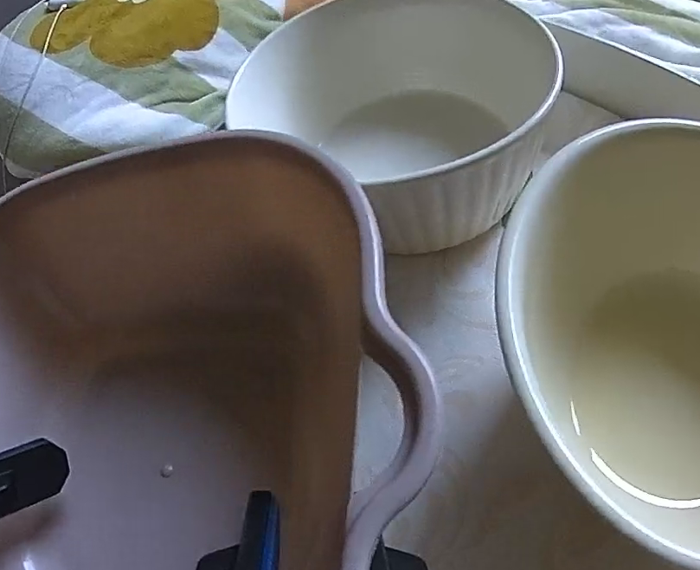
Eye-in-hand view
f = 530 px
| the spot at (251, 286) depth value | 15.4 cm |
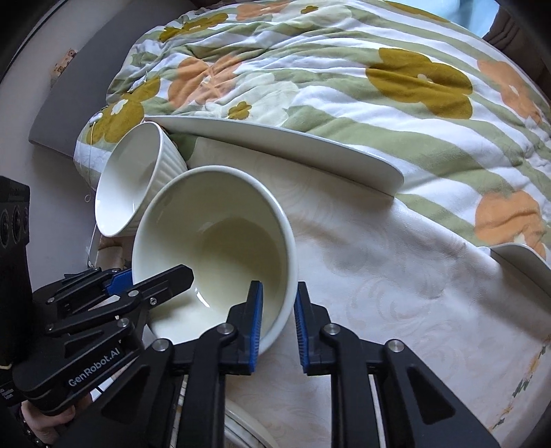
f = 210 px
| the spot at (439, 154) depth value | 25.9 cm |
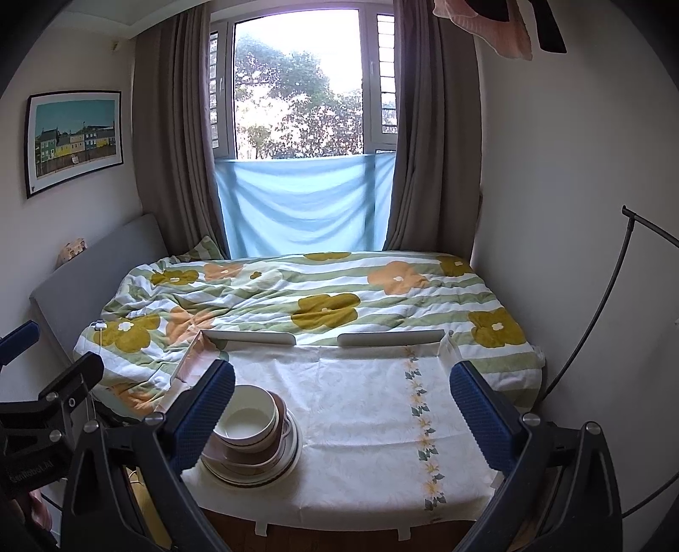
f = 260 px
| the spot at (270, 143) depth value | 146.0 cm |
